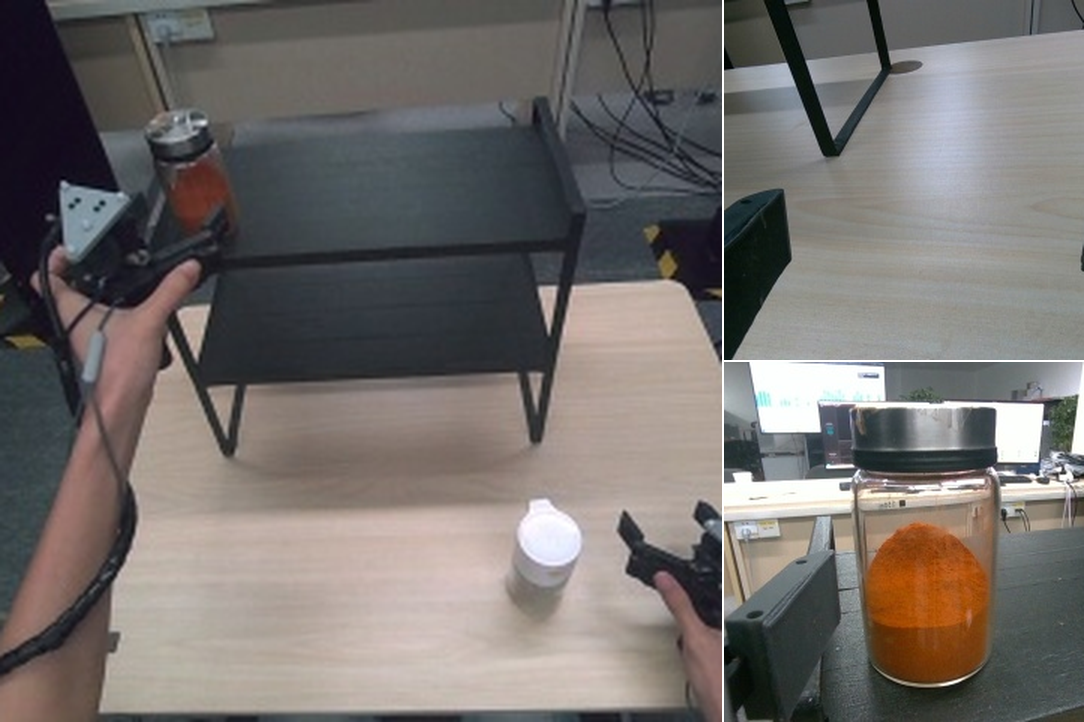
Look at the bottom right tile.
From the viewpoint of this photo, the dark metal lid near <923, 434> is thirteen centimetres away.
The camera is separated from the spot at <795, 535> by one hundred forty centimetres.
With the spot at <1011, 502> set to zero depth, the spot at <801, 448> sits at two hundred twenty-nine centimetres.
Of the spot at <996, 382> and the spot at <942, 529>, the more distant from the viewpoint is the spot at <996, 382>.
